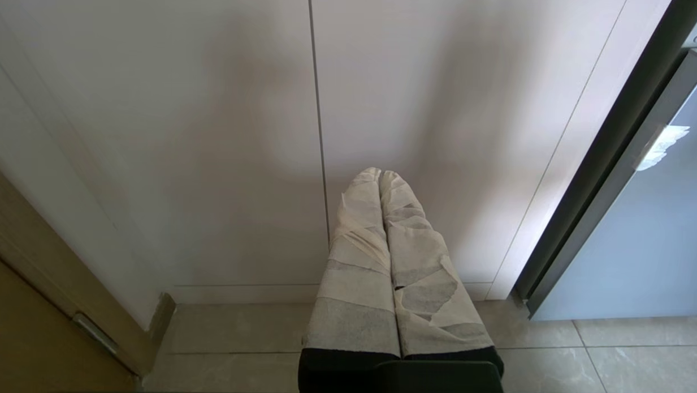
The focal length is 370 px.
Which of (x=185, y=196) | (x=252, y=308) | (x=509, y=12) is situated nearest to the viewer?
(x=509, y=12)

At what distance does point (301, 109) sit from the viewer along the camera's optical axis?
643mm

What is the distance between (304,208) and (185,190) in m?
0.25

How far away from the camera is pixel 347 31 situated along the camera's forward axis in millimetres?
552

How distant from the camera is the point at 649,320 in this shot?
1072 millimetres

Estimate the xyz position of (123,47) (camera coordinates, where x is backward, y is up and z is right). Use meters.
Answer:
(-0.552, 0.222, -0.337)

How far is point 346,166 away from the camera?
0.74 meters

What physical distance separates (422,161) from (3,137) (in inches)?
27.01

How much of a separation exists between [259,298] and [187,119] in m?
0.62

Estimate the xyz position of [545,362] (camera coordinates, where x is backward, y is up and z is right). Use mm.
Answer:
(-993, -448, 532)

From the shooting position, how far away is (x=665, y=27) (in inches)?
23.07

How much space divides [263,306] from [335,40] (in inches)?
32.47

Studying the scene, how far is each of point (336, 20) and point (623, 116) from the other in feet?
1.81

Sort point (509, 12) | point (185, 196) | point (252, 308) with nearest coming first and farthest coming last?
point (509, 12), point (185, 196), point (252, 308)

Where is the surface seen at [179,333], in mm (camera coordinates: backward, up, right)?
(-1056, -395, -489)

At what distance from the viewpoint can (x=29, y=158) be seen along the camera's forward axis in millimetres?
592

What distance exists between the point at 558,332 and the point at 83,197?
122.8cm

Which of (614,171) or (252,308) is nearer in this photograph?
(614,171)

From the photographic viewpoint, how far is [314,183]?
0.77 meters

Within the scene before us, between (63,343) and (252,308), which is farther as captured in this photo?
(252,308)

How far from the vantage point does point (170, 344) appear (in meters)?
1.03

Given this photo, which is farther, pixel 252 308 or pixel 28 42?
pixel 252 308

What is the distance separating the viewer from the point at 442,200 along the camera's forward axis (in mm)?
817
